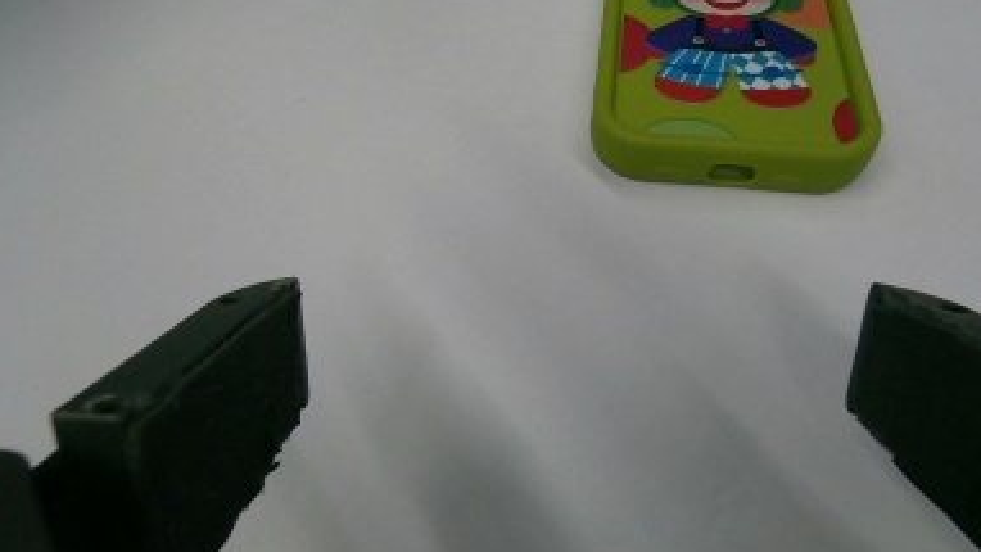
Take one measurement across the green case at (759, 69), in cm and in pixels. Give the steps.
Actual size ≈ 7.4 cm
Edge pixels: (599, 69), (866, 69)
Size in the image = 866 - 599 = 267 px
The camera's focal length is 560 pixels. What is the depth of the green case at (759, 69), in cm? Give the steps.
Depth = focal length × actual size / size in the image = 560 × 7.4 / 267 = 15.5 cm
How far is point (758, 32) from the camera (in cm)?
16.9
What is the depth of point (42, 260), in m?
0.158
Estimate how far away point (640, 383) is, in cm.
12.5
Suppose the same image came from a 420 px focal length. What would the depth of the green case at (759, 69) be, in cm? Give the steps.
Depth = focal length × actual size / size in the image = 420 × 7.4 / 267 = 11.6 cm
